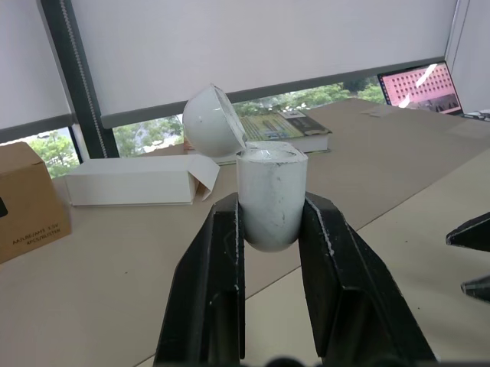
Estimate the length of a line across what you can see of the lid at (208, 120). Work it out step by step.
Real size ~ 2.1 cm
Edge pixels: (195, 95), (227, 155)
Apparent size = sqrt((227 - 195)**2 + (155 - 95)**2) = 68 px
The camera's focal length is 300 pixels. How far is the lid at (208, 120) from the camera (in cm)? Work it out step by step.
Depth = focal length * real size / apparent size = 300 * 2.1 / 68 = 9.3 cm
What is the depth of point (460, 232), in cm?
18.7
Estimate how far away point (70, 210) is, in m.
0.426
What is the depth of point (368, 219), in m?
0.343
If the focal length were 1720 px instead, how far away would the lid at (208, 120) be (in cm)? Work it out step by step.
Depth = focal length * real size / apparent size = 1720 * 2.1 / 68 = 53.1 cm
